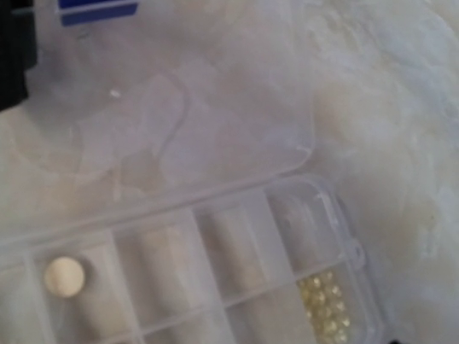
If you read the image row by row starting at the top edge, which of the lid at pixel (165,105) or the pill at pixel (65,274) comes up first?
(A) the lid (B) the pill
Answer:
(A)
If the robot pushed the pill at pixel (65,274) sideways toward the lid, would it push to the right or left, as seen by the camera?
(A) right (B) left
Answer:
(A)
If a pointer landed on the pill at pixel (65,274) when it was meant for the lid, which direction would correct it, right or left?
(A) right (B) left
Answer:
(A)
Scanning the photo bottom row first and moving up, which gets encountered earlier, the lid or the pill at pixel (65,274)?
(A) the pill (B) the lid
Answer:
(A)
